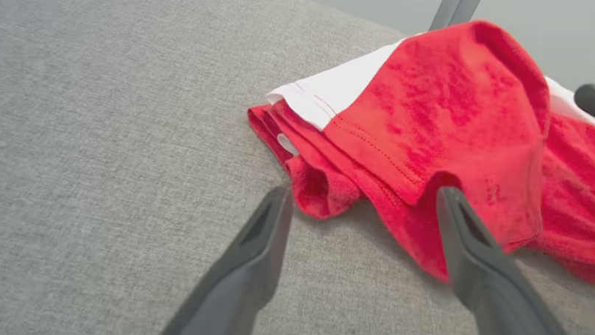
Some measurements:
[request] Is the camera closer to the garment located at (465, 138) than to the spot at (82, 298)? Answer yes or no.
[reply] no
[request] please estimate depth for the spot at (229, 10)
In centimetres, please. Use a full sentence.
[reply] Looking through the camera, the spot at (229, 10) is about 31.7 cm away.
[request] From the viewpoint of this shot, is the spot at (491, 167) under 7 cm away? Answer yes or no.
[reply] no
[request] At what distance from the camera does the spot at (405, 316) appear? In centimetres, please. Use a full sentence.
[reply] The distance from the camera to the spot at (405, 316) is 15.3 cm.
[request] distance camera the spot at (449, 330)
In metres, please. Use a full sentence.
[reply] The spot at (449, 330) sits 0.151 m from the camera.
